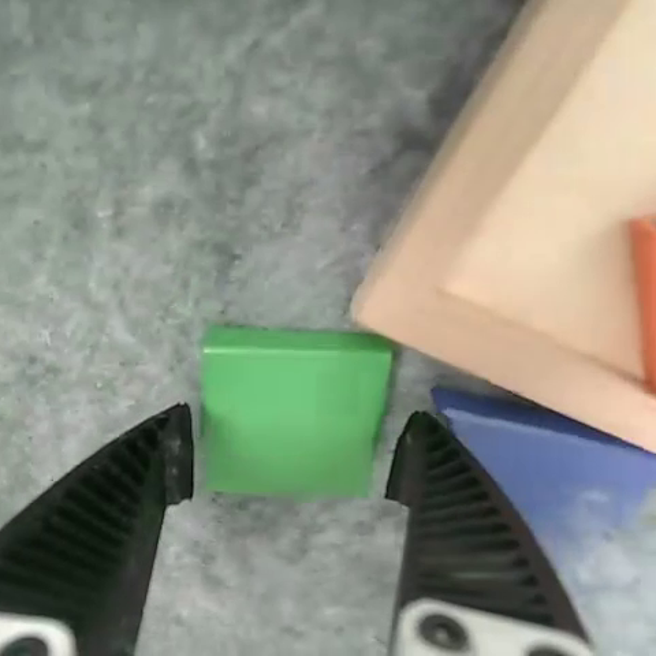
| breadth of the green square at [295, 412] (centimetres) | 4 |
| camera range to the green square at [295, 412] (centimetres) | 12 |
